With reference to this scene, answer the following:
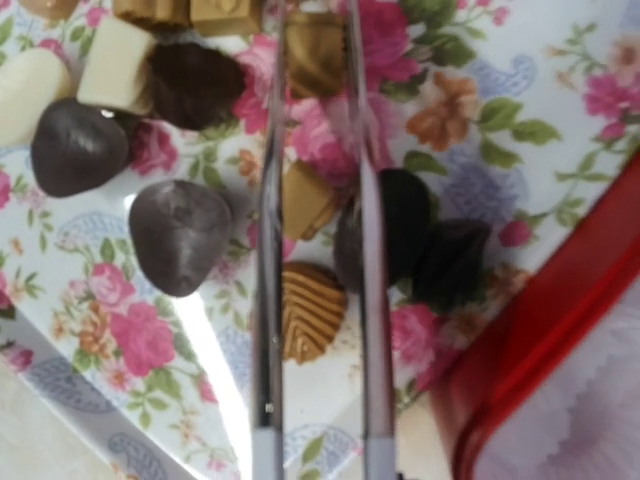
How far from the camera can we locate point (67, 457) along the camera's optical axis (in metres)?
0.178

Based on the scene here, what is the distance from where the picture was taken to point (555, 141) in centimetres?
14.8

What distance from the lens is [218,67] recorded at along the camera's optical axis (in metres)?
0.144

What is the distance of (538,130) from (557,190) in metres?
0.020

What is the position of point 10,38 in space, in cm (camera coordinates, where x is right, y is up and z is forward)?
(-11.4, 7.5, 16.6)

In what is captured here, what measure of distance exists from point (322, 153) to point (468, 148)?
0.045 metres

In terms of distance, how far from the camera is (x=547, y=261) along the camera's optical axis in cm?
13.7

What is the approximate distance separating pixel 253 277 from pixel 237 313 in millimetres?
13

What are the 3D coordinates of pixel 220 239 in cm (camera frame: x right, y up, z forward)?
(-2.7, 0.0, 14.2)

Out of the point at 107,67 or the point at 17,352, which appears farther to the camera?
the point at 17,352

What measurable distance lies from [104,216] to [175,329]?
0.045 meters

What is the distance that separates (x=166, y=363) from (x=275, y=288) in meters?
0.099

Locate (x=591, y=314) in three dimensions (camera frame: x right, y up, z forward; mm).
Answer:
(58, -16, 99)

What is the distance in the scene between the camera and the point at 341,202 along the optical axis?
151 mm

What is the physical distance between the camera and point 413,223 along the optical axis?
5.28 inches

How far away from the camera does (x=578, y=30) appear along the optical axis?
145 millimetres

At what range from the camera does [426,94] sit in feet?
0.496

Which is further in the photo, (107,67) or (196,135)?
(196,135)

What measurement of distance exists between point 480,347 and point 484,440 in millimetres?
36

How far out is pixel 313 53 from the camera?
0.408ft

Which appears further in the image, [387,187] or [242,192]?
[242,192]
